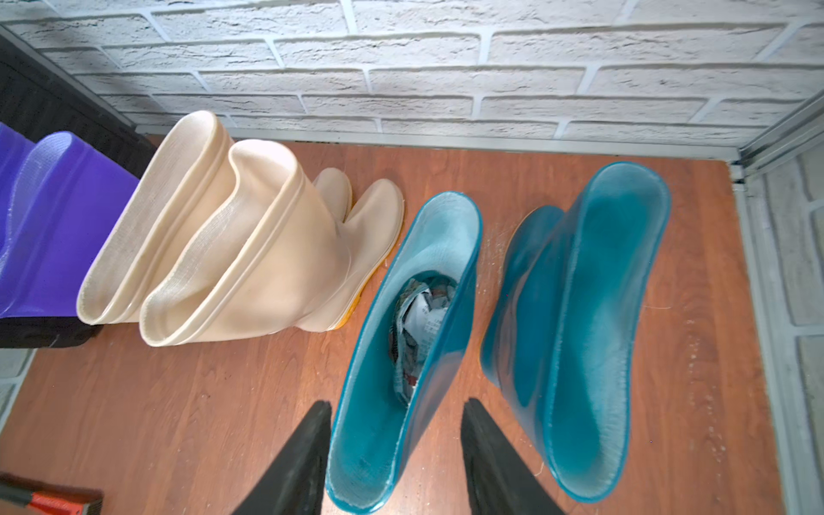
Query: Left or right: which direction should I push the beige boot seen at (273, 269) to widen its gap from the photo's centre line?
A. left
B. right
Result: A
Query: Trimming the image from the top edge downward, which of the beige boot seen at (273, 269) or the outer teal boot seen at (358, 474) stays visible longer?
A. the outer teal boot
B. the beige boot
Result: A
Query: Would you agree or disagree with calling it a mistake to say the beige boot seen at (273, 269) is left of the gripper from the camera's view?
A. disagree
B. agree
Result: A
